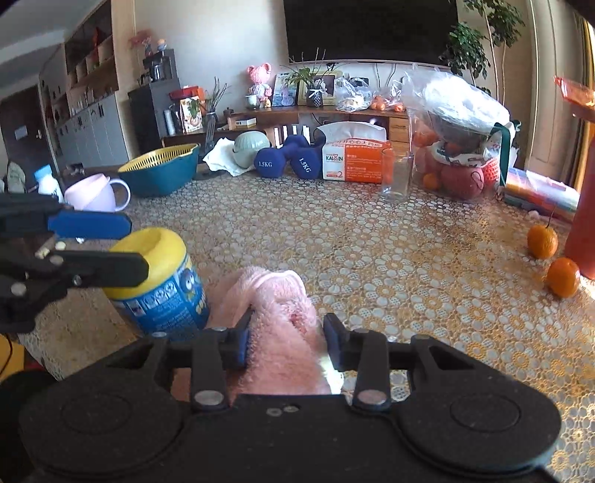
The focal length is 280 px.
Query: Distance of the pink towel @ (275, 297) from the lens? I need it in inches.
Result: approximately 5.0 inches
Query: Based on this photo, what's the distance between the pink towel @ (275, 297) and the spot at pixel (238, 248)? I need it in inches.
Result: approximately 9.0 inches
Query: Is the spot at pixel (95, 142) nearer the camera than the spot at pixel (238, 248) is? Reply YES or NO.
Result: NO
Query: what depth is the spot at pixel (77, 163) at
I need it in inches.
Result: approximately 124.8 inches
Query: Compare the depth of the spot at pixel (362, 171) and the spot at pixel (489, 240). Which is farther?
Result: the spot at pixel (362, 171)
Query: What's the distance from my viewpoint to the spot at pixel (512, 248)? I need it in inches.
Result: approximately 11.7 inches
